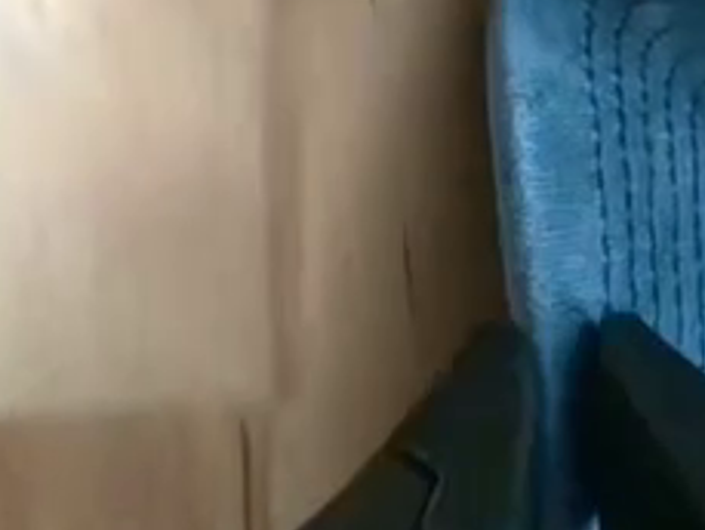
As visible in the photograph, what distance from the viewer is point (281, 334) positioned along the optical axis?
129 mm

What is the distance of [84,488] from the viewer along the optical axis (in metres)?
0.12

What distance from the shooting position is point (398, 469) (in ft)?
0.24

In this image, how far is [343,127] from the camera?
13.4cm

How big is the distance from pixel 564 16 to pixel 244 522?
0.08 meters

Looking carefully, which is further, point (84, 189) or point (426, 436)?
point (84, 189)

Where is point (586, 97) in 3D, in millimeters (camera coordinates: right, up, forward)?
(30, 22, 126)

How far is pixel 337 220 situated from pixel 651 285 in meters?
0.04

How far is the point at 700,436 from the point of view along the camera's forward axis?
0.244 feet

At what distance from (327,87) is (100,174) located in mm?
32

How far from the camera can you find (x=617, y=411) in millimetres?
83

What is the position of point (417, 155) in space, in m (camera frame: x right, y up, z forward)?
(0.009, 0.015, 0.140)

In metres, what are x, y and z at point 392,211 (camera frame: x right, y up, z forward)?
(0.006, 0.008, 0.138)

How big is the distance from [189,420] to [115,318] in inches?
0.59

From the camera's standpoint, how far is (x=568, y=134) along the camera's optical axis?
12.3 cm

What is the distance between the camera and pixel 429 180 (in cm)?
14.1

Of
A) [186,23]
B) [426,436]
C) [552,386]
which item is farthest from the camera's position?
[186,23]

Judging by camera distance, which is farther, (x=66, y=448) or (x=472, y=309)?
(x=472, y=309)

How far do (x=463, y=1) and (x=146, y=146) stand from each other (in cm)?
5.3

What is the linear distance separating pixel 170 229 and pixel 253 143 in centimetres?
1.5

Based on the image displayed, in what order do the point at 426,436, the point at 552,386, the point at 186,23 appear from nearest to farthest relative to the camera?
the point at 426,436, the point at 552,386, the point at 186,23

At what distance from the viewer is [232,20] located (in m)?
0.13
